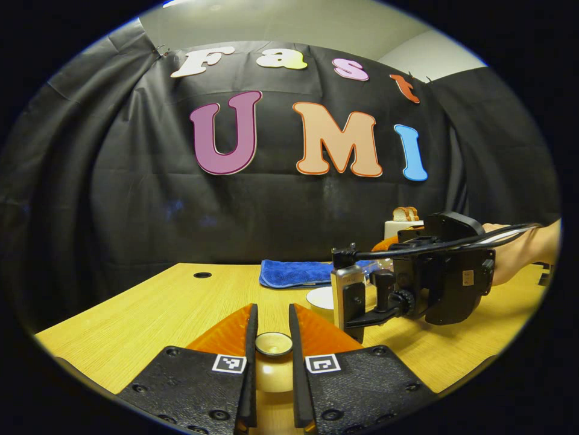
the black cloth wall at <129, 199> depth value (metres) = 0.518
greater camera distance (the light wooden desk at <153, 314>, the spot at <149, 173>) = spot at <149, 173>
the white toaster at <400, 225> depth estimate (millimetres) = 567
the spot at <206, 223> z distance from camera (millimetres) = 614
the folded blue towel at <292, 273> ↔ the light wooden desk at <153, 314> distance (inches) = 12.5
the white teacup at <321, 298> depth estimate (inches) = 10.0
